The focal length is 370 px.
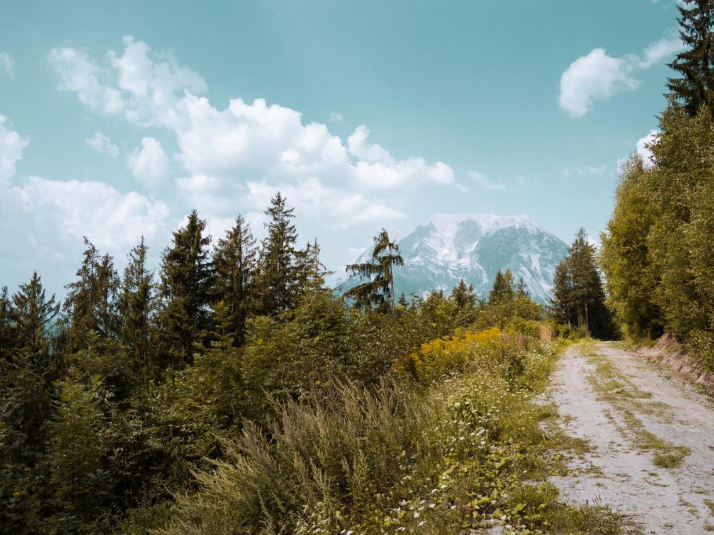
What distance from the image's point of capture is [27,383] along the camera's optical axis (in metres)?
8.87

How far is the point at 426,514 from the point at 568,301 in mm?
53357

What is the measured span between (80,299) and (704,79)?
1796 inches

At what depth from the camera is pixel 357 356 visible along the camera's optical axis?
902cm

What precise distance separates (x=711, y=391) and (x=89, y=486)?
1504 cm

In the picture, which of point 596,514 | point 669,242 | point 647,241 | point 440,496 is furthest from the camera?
point 647,241

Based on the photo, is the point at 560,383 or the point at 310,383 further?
the point at 560,383

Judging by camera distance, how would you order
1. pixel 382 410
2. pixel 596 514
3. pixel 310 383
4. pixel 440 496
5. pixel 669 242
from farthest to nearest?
pixel 669 242, pixel 310 383, pixel 382 410, pixel 440 496, pixel 596 514

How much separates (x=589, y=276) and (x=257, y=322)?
49.2 metres

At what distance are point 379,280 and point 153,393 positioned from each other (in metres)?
13.8

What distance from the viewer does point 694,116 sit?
1915cm

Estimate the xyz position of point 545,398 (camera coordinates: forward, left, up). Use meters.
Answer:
(8.74, -4.63, -3.22)

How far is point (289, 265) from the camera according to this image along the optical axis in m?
27.1

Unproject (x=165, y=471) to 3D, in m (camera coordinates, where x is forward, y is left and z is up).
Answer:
(8.74, 4.44, -4.75)

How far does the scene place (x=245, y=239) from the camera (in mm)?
28895

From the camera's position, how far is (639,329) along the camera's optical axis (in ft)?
71.3

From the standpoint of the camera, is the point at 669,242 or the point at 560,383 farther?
the point at 669,242

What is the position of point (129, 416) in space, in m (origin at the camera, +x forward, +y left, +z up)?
(9.82, 5.90, -3.89)

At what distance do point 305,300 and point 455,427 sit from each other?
5.47 metres

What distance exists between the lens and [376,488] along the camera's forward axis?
500 cm

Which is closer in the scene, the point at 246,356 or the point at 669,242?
the point at 246,356

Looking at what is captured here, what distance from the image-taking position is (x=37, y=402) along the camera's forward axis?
8757 millimetres

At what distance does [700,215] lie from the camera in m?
10.7
